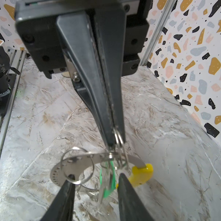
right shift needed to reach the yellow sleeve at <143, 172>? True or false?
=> True
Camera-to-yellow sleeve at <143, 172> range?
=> About 10.0 cm
